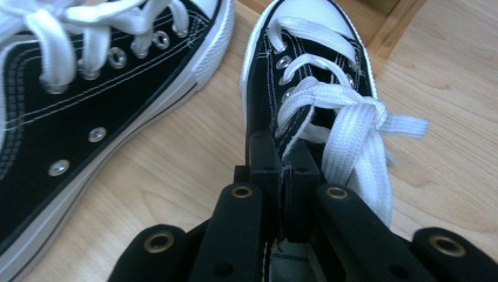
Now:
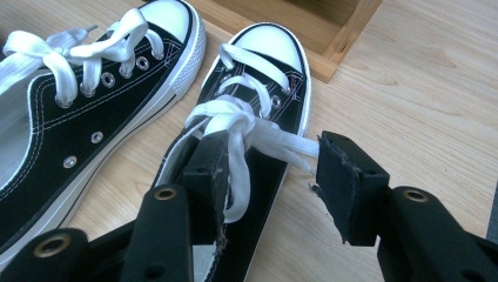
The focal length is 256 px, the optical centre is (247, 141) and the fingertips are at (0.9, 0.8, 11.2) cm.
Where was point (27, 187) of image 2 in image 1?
out of view
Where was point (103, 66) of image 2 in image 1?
[112, 38]
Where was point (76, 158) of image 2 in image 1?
[69, 162]
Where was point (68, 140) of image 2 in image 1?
[58, 139]
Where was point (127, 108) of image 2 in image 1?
[138, 98]
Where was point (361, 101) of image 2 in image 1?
[410, 106]
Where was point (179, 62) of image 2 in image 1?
[204, 43]
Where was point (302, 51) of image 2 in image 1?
[354, 29]
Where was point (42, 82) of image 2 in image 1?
[22, 54]
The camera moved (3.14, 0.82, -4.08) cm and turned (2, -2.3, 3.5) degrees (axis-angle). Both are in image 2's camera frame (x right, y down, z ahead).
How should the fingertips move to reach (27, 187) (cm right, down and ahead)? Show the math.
Match in image 1: out of view, so can't triangulate
Estimated depth ≈ 14.3 cm
Right of the camera ≈ -12.5 cm
Down from the camera ≈ 2.6 cm
From the fingertips = (right, down, depth) - fingertips = (-12.5, 2.6, 14.3) - (0.9, 0.8, 11.2) = (-13.4, 1.8, 3.1) cm
Would closing now pinch that exact spot? no
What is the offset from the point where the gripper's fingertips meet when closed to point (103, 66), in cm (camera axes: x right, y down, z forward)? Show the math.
Match in image 1: (112, 38)
Lens distortion: small
Corrected for the turn = (112, 38) rotated by (-2, 2.3, -3.5) degrees = (121, 58)
Disparity in x = 121 - 103 = 18 px
Pixels from centre = 121 - 247 = -126 px
Depth = (focal length × move right - pixels from centre × move ahead) / disparity = (256 × 3.14 - (-126) × (-4.08)) / 18 = (803.84 - 514.08) / 18 = 289.76 / 18 = 16.1 cm
Right of the camera ≈ -9.2 cm
Down from the camera ≈ -4.8 cm
From the fingertips = (right, down, depth) - fingertips = (-9.2, -4.8, 16.1) - (0.9, 0.8, 11.2) = (-10.1, -5.6, 4.9) cm
Would closing now pinch that exact spot? no
